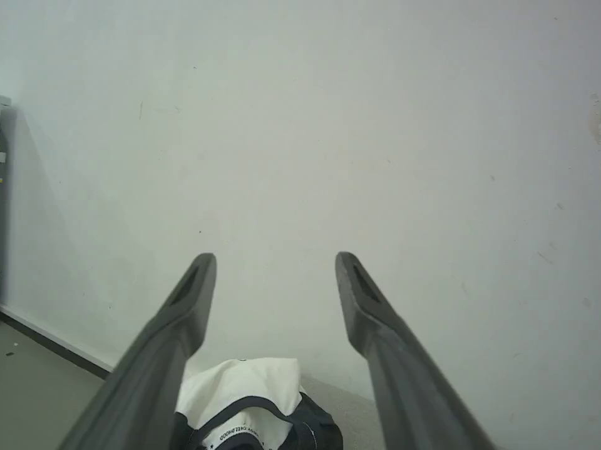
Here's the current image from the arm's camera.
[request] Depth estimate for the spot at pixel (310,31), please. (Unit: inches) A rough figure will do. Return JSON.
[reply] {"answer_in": 26}
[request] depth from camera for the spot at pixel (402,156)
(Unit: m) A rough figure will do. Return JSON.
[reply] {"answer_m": 0.64}
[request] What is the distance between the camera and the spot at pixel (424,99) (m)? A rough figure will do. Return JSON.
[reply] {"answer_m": 0.61}
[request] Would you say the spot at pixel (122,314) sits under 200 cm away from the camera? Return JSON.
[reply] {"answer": true}
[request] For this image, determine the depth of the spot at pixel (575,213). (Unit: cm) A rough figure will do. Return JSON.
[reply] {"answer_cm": 55}
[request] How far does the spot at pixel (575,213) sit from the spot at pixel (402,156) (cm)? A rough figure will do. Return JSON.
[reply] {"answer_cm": 31}
